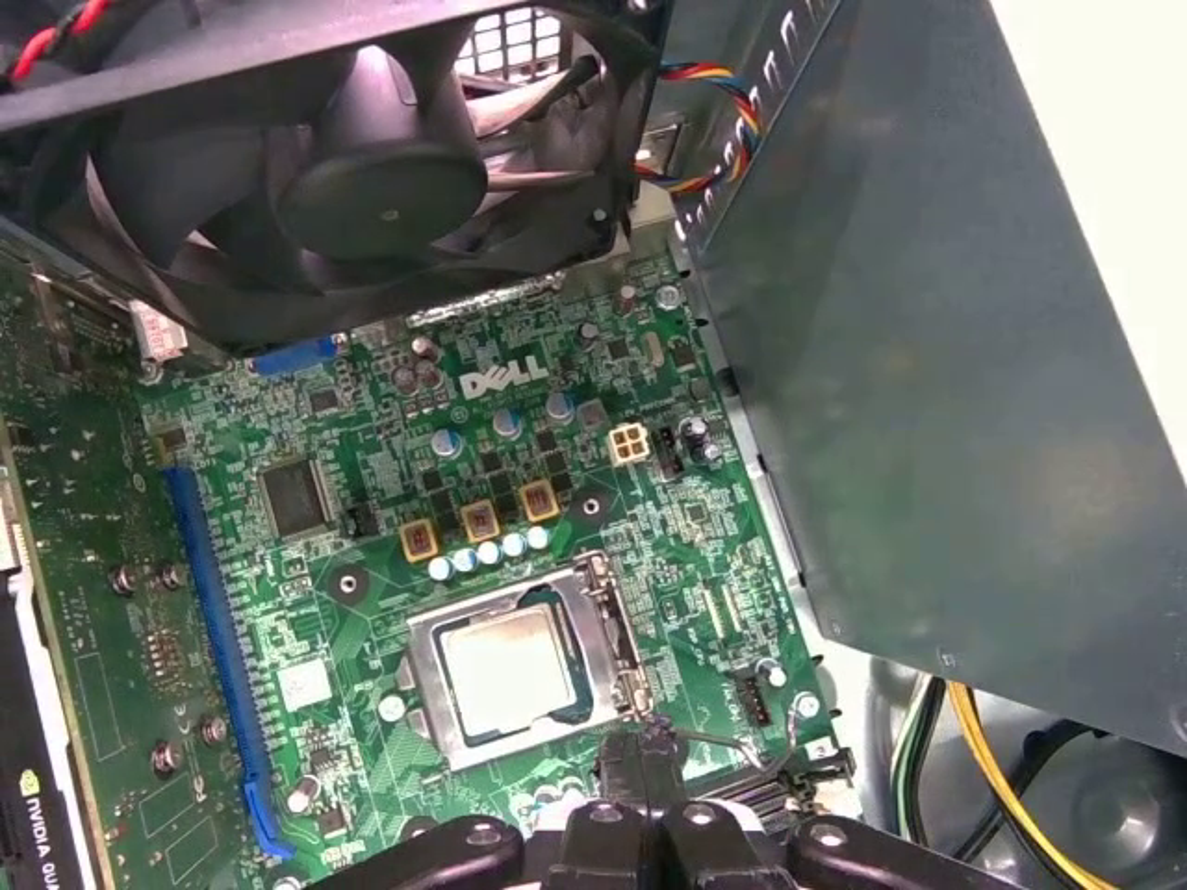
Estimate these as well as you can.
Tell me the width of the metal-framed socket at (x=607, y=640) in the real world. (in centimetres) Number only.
6.0

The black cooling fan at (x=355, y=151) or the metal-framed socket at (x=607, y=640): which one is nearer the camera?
black cooling fan

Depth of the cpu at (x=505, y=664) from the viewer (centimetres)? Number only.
21.0

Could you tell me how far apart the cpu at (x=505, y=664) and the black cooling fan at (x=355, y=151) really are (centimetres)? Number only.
14.4

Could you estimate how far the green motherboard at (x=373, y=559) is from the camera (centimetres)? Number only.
21.7

